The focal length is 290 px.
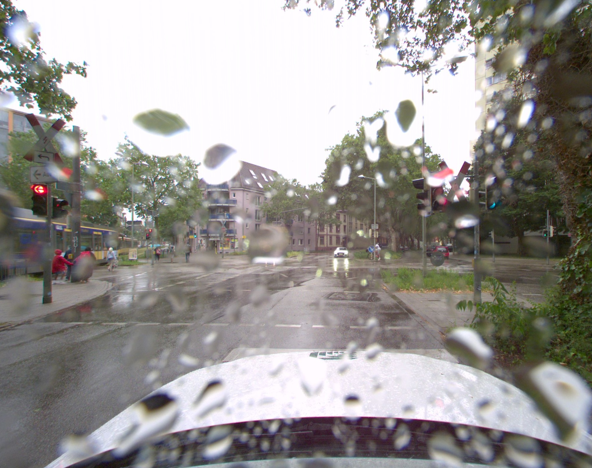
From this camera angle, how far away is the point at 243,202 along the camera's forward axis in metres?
55.5

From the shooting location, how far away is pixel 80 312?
12931 mm

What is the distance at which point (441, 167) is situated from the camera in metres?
6.71

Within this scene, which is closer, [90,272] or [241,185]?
[90,272]

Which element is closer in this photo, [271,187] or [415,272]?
[415,272]

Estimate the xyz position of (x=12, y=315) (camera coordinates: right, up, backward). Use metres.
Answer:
(-6.18, -1.79, -7.09)

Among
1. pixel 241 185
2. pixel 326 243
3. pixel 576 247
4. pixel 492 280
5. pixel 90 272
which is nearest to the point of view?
pixel 492 280

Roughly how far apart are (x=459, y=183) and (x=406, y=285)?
3.84 m

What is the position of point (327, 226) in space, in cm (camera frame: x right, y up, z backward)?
(735, 162, -6386)

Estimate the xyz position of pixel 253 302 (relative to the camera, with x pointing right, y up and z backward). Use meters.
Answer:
(-1.03, -1.74, -7.45)

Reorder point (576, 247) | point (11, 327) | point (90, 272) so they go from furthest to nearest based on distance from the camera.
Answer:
point (576, 247), point (90, 272), point (11, 327)

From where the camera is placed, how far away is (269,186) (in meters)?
57.6

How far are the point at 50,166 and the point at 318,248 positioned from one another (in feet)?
217

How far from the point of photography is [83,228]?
351 inches

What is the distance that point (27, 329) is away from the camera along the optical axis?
5.96 metres

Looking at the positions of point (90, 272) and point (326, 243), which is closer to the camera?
point (90, 272)

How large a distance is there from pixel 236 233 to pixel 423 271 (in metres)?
47.2

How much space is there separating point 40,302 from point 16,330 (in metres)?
3.20

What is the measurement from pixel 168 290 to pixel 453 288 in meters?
9.41

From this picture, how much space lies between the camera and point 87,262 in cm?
1335

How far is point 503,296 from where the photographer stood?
726 cm

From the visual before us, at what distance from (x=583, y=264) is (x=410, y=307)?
23.6 meters

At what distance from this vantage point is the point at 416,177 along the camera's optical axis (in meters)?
6.94
